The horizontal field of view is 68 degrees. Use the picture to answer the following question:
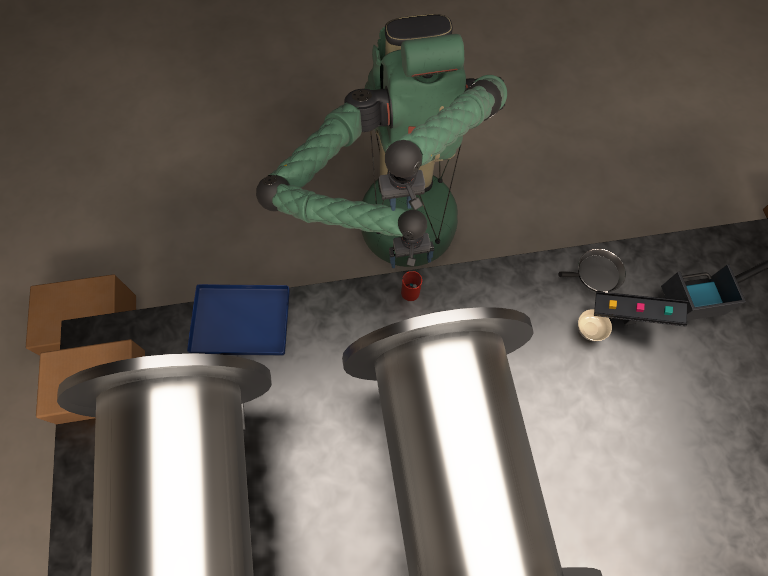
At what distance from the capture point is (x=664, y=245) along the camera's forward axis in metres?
2.238

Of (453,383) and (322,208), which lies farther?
(322,208)

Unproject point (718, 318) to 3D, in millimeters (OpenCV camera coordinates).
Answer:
(1244, 113, 2122)

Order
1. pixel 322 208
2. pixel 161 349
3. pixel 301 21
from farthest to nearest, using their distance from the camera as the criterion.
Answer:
pixel 301 21 → pixel 161 349 → pixel 322 208

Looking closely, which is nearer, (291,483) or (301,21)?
(291,483)

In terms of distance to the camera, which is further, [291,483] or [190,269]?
[190,269]

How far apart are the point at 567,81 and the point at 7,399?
3.660 metres

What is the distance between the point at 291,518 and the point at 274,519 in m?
0.054

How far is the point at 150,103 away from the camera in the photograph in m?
3.526

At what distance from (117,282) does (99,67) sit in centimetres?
169.1

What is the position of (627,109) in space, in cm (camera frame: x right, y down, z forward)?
(152.7, -111.9, 357.6)

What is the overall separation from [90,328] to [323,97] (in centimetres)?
212.8

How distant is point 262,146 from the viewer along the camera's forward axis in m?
3.417

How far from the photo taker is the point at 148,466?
135.3cm

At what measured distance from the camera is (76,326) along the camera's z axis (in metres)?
2.064

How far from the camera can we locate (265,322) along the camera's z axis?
2.080 m

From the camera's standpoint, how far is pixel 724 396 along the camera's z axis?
2008 millimetres

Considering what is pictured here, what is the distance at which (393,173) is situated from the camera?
1349mm

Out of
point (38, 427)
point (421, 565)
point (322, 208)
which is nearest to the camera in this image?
point (421, 565)

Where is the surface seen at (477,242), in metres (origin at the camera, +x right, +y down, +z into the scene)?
(0.523, -0.255, 3.191)

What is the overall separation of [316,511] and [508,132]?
2.547 m

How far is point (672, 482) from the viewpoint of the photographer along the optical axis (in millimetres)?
1892

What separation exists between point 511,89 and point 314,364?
8.043 feet
